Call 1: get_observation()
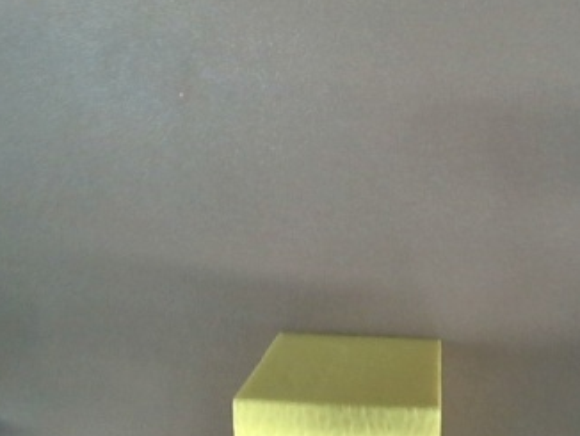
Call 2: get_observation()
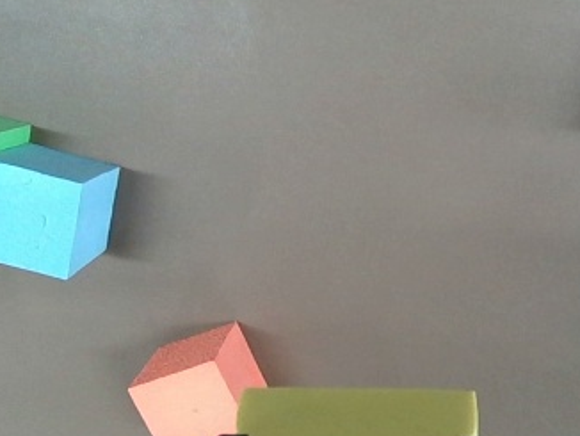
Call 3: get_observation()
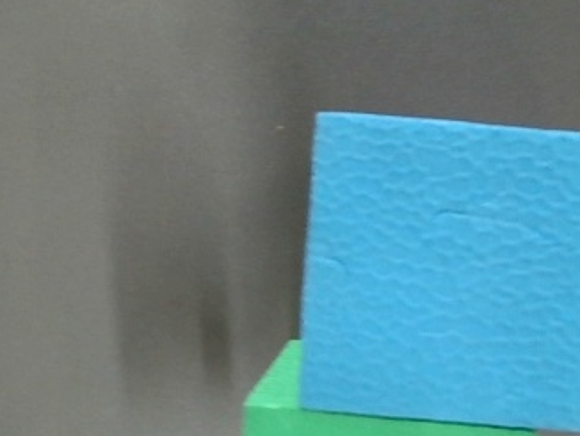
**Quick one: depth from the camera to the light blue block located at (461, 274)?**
13.1 cm.

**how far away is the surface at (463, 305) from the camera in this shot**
13.1 cm.

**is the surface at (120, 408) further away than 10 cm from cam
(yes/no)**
Yes.

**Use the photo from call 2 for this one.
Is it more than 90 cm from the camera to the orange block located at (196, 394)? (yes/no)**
No.

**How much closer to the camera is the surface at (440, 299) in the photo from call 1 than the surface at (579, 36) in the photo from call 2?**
16.2 cm.

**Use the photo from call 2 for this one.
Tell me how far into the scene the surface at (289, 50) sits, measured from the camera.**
43.5 cm.

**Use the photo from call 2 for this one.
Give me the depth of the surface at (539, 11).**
40.9 cm.

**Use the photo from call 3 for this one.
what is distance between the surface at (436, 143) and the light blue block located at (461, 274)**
2.6 cm.

